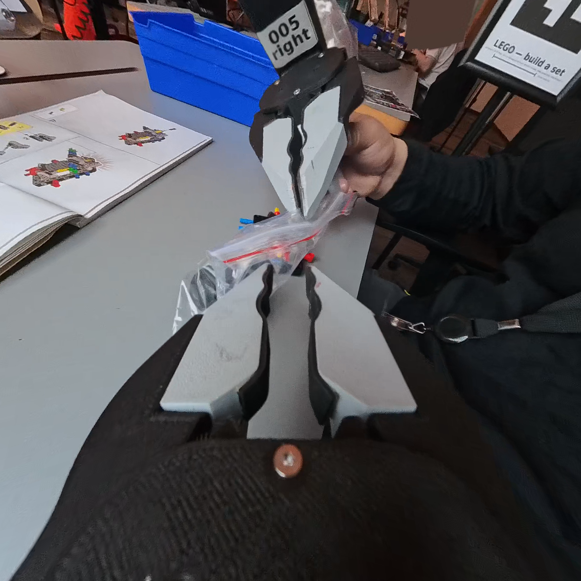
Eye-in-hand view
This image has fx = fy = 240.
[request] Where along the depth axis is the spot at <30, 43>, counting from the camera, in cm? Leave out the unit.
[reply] 46.8
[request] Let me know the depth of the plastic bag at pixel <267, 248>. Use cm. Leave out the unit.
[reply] 13.4
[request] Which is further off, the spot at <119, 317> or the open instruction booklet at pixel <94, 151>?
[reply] open instruction booklet at pixel <94, 151>
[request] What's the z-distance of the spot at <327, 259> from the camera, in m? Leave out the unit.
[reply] 0.295
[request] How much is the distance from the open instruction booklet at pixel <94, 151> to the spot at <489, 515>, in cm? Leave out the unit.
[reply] 43.7
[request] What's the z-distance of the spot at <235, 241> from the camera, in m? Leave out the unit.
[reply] 0.140
